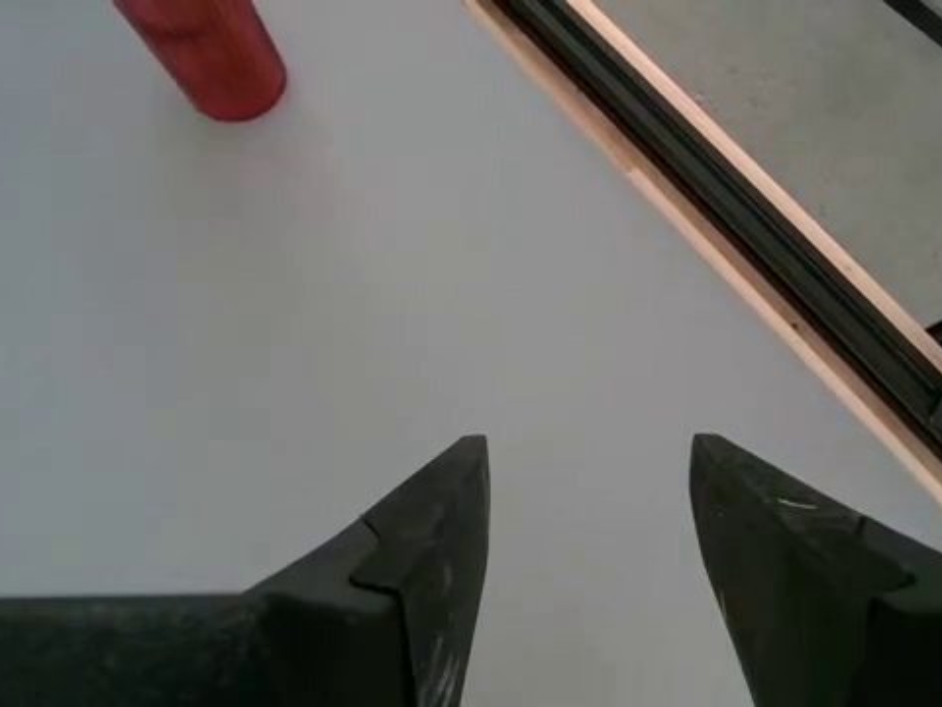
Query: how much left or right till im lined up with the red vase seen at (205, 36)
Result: It comes to 16 cm left.
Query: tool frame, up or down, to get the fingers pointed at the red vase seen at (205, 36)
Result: Go up.
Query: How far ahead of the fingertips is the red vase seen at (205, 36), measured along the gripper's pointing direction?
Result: Looks like 22 cm.
